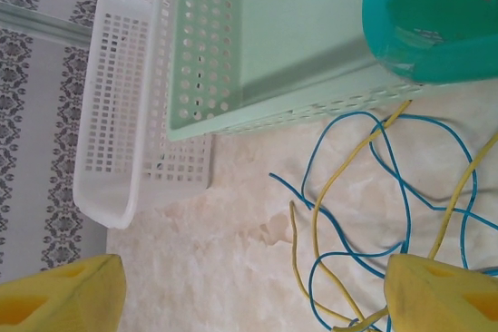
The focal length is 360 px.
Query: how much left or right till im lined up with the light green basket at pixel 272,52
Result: 20 mm right or so.
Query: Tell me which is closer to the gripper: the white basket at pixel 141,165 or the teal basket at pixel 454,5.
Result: The nearer one: the teal basket.
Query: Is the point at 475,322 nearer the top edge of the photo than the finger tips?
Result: No.
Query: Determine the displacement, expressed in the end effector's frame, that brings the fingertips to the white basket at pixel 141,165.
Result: Move the gripper 104 mm left, 96 mm down and 220 mm forward.
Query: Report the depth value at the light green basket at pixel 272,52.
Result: It's about 358 mm away.
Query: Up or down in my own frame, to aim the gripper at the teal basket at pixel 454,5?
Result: For pointing at the teal basket at pixel 454,5, the required vertical shift in the gripper's frame is up.
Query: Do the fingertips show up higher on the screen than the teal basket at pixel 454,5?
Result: No.
